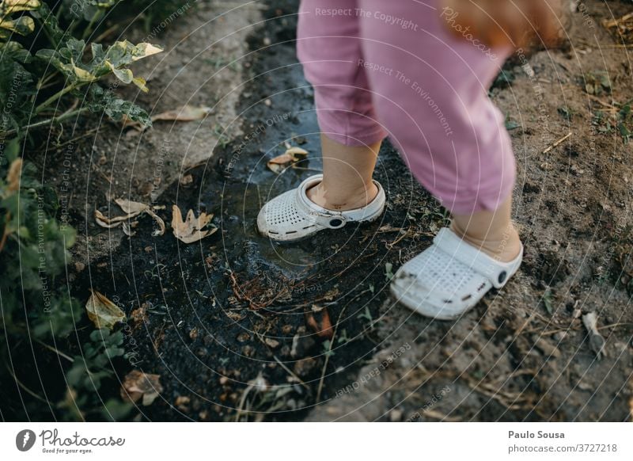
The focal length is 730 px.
How much jaw opening does the dry leaf located at (130,214) require in centimeters? 4.5
Need the dry leaf located at (130,214)'s length. Report lengths in centimeters. 8.9
Tell me the distance from the camera to the white croc shoe located at (449,277). Report lengths in centimeters. 77.3
Please estimate the real-world length of the white croc shoe located at (449,277), taking its longest visible dimension. Report lengths in centimeters. 14.4
Please report the distance between the lens and the green leaf located at (116,106). Report lengths in centimeters. 82.8
